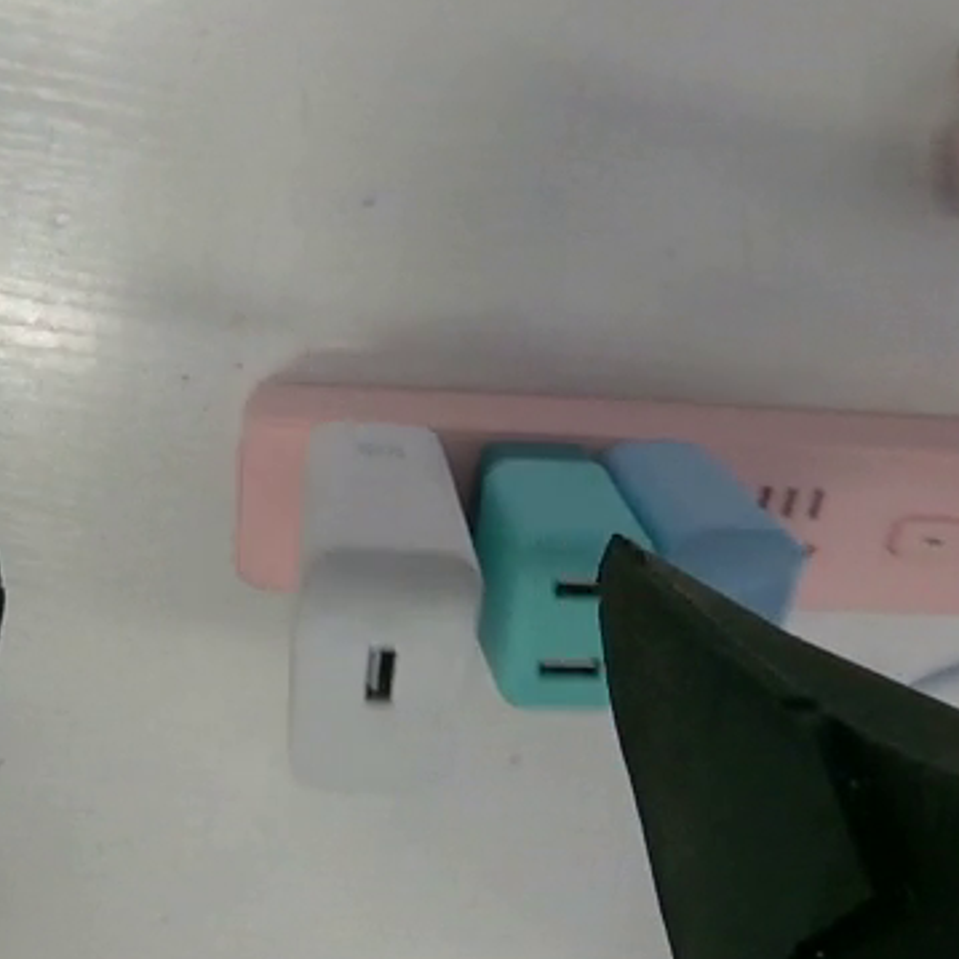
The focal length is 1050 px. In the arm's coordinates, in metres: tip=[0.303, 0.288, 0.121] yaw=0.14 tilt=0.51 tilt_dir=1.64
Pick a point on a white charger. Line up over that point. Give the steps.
White charger: at (391, 589)
Where the gripper would land: (297, 355)
Offset right in the image ≈ 0.016 m
Offset up in the image ≈ -0.016 m
Image right, in the arm's axes = (cos(yaw), sin(yaw)) = (cos(0.14), sin(0.14)) = (0.990, 0.140)
Image up, in the arm's axes = (-sin(yaw), cos(yaw)) = (-0.140, 0.990)
Move = offset right * image right + offset up * image up = 0.016 * (0.990, 0.140) + (-0.016) * (-0.140, 0.990) = (0.018, -0.014) m
New position = tip + move = (0.303, 0.288) + (0.018, -0.014) = (0.321, 0.274) m
Length of the move = sqrt(0.018^2 + (-0.014)^2) = 0.023 m
Lined up to begin with (within 0.02 m)? 0.023 >= 0.02, so no
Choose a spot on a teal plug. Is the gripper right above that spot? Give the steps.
Teal plug: at (551, 511)
Where the gripper would land: (297, 355)
Offset right in the image ≈ 0.050 m
Offset up in the image ≈ -0.016 m
Image right, in the arm's axes = (cos(yaw), sin(yaw)) = (cos(0.14), sin(0.14)) = (0.990, 0.140)
Image up, in the arm's axes = (-sin(yaw), cos(yaw)) = (-0.140, 0.990)
Move = offset right * image right + offset up * image up = 0.050 * (0.990, 0.140) + (-0.016) * (-0.140, 0.990) = (0.052, -0.009) m
New position = tip + move = (0.303, 0.288) + (0.052, -0.009) = (0.355, 0.279) m
Length of the move = sqrt(0.052^2 + (-0.009)^2) = 0.053 m
Lined up (within 0.02 m)? 0.053 >= 0.02, so no
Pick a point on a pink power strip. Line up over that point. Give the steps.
Pink power strip: at (925, 511)
Where the gripper would land: (297, 355)
Offset right in the image ≈ 0.147 m
Offset up in the image ≈ -0.033 m
Image right, in the arm's axes = (cos(yaw), sin(yaw)) = (cos(0.14), sin(0.14)) = (0.990, 0.140)
Image up, in the arm's axes = (-sin(yaw), cos(yaw)) = (-0.140, 0.990)
Move = offset right * image right + offset up * image up = 0.147 * (0.990, 0.140) + (-0.033) * (-0.140, 0.990) = (0.150, -0.012) m
New position = tip + move = (0.303, 0.288) + (0.150, -0.012) = (0.453, 0.276) m
Length of the move = sqrt(0.150^2 + (-0.012)^2) = 0.150 m
Lined up to begin with (within 0.02 m)? 0.150 >= 0.02, so no
